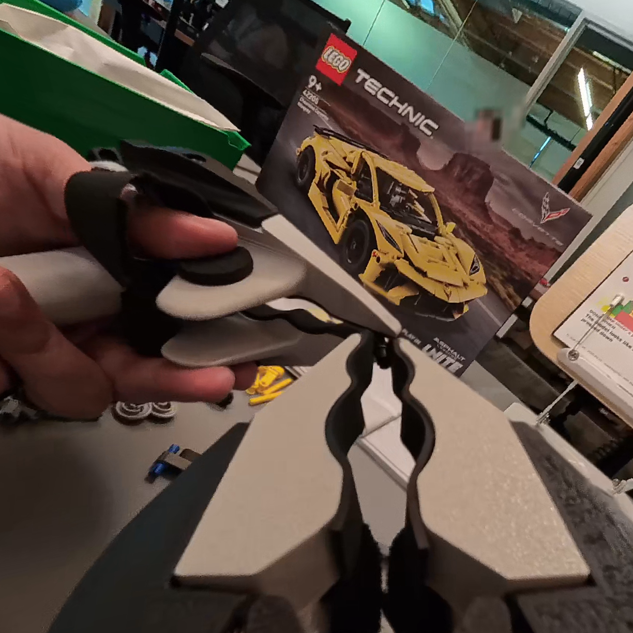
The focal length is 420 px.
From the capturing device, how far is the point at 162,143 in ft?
1.72

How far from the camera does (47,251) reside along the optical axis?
16.7cm

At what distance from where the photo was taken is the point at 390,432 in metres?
0.37

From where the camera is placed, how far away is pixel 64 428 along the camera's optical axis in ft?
0.77

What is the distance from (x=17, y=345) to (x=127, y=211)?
5.4 centimetres

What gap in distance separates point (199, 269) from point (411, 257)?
1.400 ft

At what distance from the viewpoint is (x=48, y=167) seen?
15.8cm

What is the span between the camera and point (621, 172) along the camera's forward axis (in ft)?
10.31

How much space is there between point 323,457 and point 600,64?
15.499ft

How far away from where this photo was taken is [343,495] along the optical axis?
7.3 cm

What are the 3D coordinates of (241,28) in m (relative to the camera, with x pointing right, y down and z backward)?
(-0.211, -0.903, -1.589)

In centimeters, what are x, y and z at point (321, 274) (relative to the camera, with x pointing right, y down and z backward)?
(0.4, -1.4, -15.6)

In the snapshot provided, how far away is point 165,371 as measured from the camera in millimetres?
159

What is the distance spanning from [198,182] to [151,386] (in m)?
0.08

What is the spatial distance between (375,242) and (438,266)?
0.09m

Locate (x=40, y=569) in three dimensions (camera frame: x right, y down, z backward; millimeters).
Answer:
(-109, 103, -173)

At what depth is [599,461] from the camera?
157.9 centimetres
